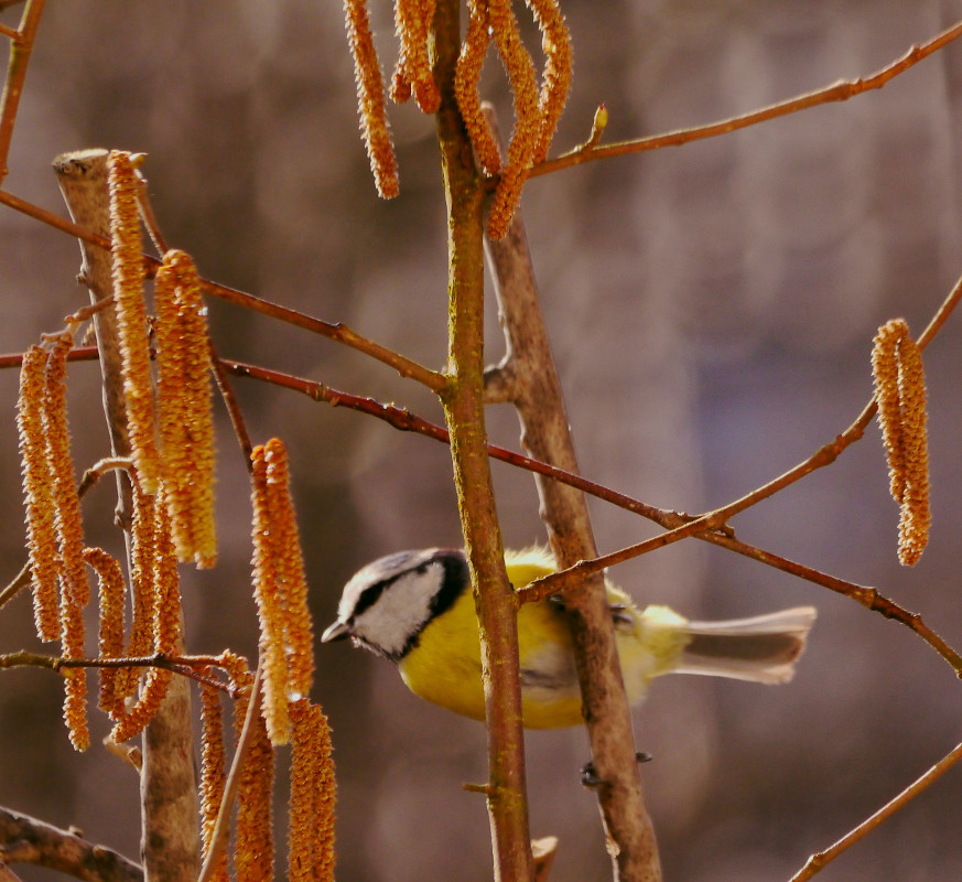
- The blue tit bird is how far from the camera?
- 35.6 centimeters.
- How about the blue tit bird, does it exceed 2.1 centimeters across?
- Yes.
